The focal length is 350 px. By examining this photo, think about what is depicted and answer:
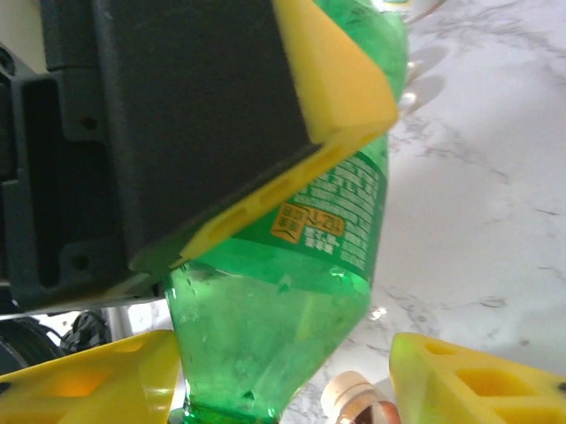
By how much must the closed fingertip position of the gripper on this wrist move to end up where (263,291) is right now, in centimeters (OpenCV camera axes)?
(-0.5, -1.9, -1.4)

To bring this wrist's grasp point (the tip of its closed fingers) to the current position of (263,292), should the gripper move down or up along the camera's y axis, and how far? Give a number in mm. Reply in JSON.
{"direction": "up", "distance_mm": 18}

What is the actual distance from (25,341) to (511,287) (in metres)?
0.400

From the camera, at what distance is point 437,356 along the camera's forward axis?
2.95 inches

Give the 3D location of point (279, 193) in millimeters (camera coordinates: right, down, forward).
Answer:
(-1, -4, 62)

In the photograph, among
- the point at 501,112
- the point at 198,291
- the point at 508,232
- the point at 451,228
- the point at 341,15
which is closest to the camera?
the point at 198,291

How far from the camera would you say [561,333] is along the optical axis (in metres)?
0.190

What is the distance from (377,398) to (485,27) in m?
0.358

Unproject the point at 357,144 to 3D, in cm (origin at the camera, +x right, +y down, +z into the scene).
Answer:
(1.4, -1.3, 6.3)

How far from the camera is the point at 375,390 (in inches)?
7.99

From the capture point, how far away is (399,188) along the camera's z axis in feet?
0.980

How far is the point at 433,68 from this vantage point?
0.353m

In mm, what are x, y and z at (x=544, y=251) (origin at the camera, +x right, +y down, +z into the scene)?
(163, 23, 214)

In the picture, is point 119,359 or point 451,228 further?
point 451,228

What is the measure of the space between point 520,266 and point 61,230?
247 mm

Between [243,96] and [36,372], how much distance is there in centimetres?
6.7

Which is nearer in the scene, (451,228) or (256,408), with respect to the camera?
(256,408)

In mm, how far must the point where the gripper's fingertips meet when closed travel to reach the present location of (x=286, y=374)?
10

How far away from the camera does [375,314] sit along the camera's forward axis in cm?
25.2

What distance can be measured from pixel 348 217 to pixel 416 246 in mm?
199

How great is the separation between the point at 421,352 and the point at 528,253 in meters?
0.190

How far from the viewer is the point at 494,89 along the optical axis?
11.77 inches

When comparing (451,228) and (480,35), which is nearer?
(451,228)

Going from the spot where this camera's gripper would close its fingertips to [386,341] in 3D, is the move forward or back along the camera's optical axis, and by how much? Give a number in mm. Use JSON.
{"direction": "forward", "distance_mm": 145}

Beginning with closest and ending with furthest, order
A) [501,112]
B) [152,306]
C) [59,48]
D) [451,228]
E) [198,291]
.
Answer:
1. [59,48]
2. [198,291]
3. [451,228]
4. [501,112]
5. [152,306]

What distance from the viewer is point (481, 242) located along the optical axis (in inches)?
9.36

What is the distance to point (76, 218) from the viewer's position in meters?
0.062
